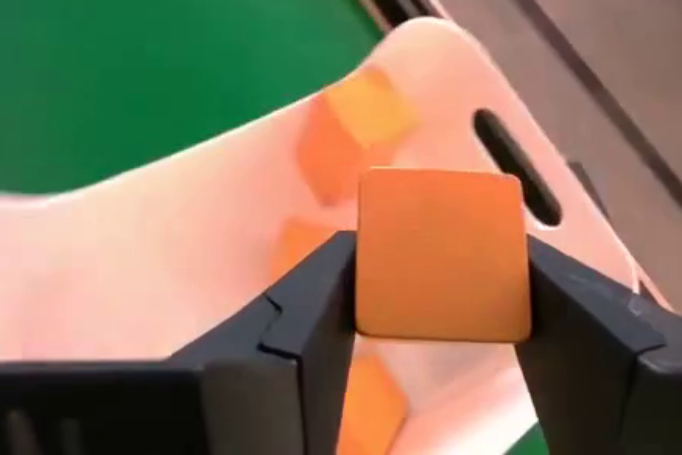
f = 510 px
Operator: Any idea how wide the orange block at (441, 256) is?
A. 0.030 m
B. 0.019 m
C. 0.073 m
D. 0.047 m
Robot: A. 0.030 m
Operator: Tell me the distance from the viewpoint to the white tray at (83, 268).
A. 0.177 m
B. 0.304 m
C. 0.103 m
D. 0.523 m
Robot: A. 0.177 m
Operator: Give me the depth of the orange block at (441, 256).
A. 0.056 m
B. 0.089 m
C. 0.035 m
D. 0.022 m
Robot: B. 0.089 m
